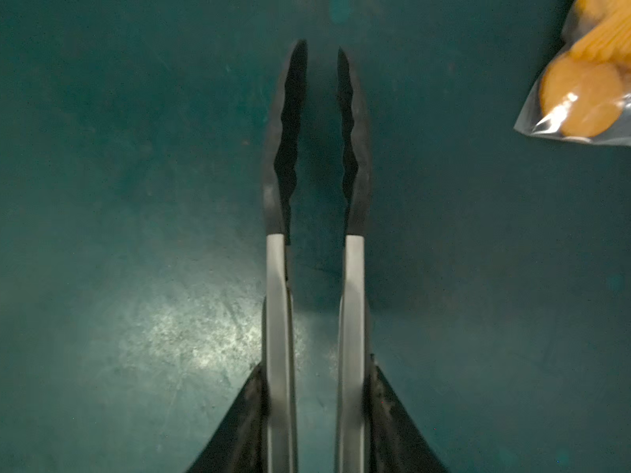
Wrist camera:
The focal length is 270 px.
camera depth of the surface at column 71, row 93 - 0.139 m
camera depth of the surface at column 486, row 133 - 0.145 m
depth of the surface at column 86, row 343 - 0.150 m
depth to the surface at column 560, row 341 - 0.154 m
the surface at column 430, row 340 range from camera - 0.153 m
